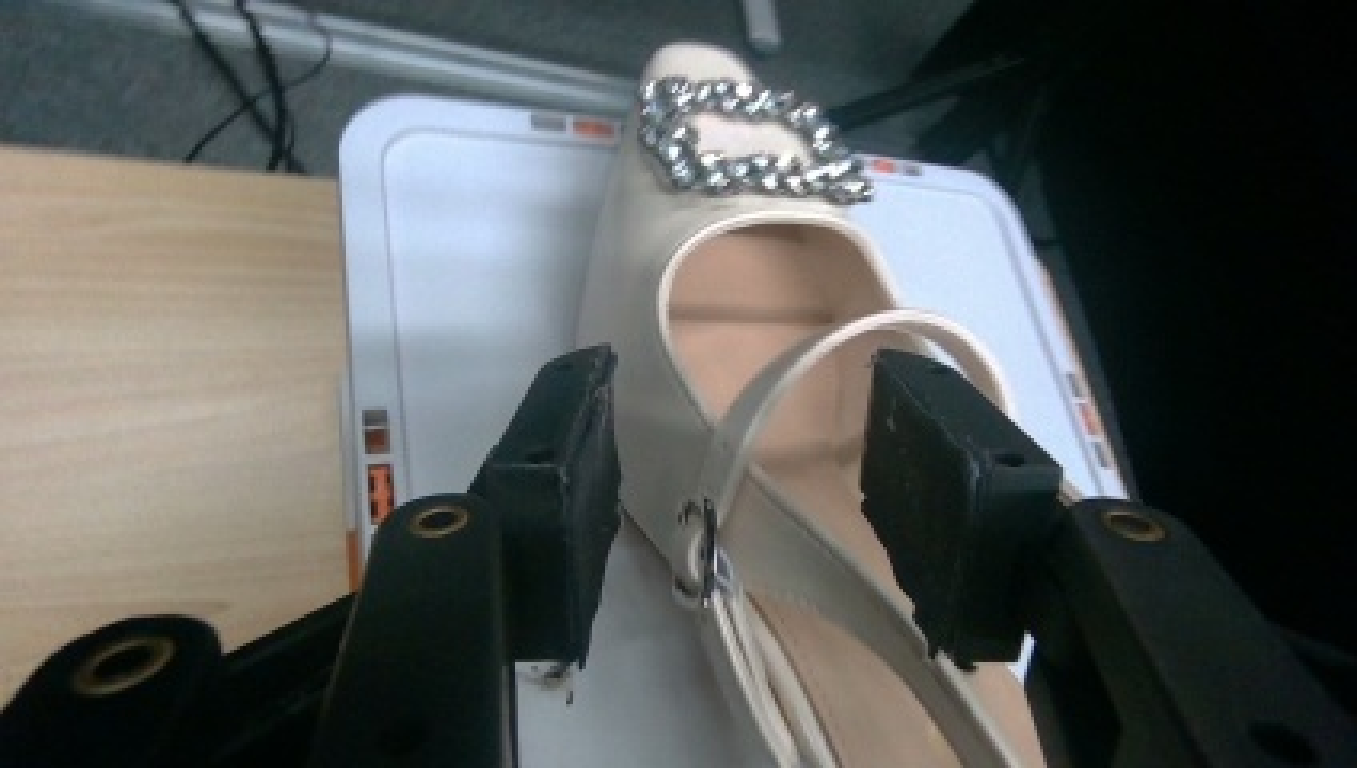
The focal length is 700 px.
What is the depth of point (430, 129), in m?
0.176
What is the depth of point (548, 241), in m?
0.180
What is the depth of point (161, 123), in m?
0.928
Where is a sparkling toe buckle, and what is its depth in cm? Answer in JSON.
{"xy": [686, 158], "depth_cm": 16.6}
